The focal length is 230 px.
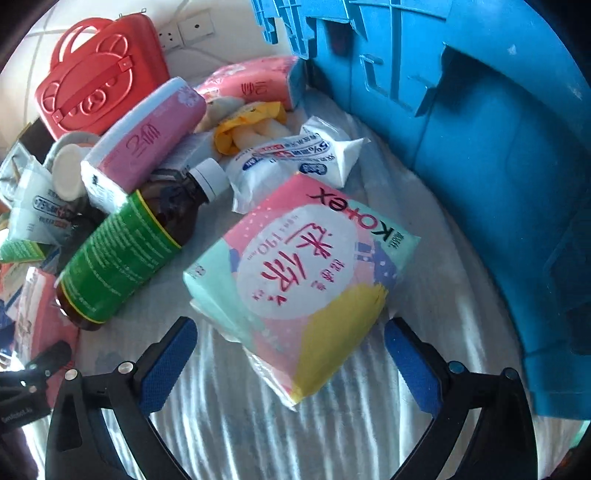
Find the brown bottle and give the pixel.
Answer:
(125, 251)

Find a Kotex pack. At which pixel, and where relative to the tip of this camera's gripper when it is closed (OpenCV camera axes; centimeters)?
[299, 281], offset (0.1, -2.4, -4.3)

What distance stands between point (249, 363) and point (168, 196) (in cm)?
11.3

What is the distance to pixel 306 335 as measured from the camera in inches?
3.08

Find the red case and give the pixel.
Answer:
(99,78)

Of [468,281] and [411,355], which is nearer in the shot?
[411,355]

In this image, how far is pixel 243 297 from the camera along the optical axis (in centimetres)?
8.4

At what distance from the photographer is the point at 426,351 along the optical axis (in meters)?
0.071

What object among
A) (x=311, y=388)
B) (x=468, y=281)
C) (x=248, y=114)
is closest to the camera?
(x=311, y=388)

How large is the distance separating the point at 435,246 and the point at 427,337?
0.061 metres

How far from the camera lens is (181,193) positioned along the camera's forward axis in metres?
0.135

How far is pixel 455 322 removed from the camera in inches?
4.05

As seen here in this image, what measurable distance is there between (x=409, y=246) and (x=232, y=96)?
9.14 inches

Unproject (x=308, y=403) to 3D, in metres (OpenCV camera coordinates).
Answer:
(0.008, 0.079, 0.096)

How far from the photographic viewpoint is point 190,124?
16.8 centimetres

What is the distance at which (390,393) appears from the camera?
0.092m

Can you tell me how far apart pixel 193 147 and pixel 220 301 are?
0.141m

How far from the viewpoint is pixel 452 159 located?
0.114m

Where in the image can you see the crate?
[480,148]

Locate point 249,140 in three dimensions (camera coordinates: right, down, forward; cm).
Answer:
(-3.8, -9.3, 18.0)

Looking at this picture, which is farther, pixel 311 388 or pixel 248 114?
pixel 248 114

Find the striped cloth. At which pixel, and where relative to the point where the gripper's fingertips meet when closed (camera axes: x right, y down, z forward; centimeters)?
[258, 425], offset (-1.9, 5.6, -3.9)
